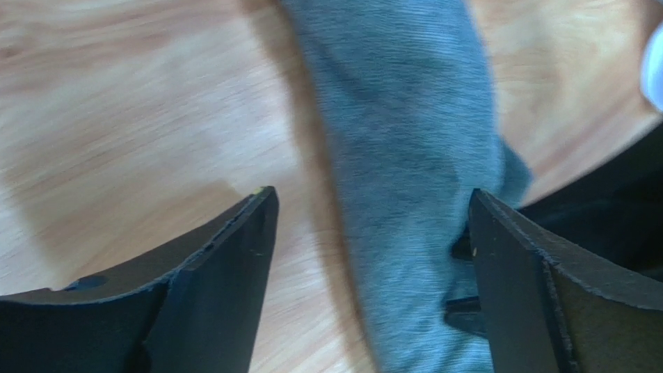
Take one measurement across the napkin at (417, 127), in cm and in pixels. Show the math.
Real size ≈ 7.3 cm
Opposite edges: (330, 153), (496, 105)
Size in the image = √((496 − 330)² + (153 − 105)²) = 173 px
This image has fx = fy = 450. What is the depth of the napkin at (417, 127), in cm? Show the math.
Distance from the camera = focal length × real size ÷ size in the image = 450 × 7.3 ÷ 173 = 19.0 cm
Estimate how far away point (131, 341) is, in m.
0.06
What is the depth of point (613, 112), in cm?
30.9
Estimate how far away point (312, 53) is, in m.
0.17
